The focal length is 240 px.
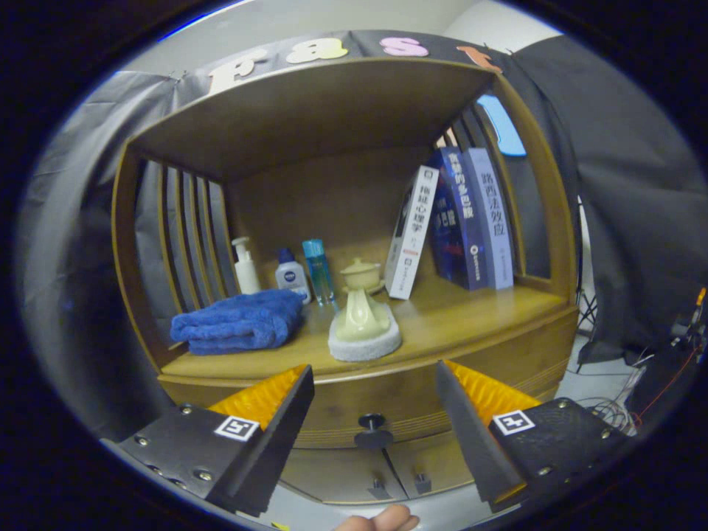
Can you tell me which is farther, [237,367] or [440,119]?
[440,119]

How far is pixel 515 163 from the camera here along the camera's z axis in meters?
0.566

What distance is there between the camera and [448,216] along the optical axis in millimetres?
374

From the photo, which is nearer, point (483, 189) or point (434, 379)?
point (434, 379)

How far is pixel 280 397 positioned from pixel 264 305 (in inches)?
8.35

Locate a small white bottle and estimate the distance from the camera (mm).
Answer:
(292, 276), 484 mm

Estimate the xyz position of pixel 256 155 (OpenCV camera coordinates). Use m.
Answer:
(-0.209, -0.265, 0.429)

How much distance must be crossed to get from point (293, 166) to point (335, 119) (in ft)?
0.697

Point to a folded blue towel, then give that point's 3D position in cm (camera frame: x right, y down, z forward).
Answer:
(237, 321), at (-14.3, 7.6, 26.2)

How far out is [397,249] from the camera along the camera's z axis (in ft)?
1.351

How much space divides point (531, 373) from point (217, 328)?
1.267 feet

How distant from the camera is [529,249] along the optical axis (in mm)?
612

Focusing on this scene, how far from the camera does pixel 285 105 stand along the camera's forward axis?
0.890 feet

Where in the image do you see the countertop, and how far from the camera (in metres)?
(458,310), 0.285 metres

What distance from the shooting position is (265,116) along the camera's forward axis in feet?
0.951

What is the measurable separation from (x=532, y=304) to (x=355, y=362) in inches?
8.68

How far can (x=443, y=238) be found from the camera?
420 millimetres

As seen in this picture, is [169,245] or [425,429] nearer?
[425,429]

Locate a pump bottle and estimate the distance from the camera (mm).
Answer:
[245,267], 472 mm

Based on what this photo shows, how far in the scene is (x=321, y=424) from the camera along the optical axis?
199mm

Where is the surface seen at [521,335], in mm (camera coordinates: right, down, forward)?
(168, 80, 192)
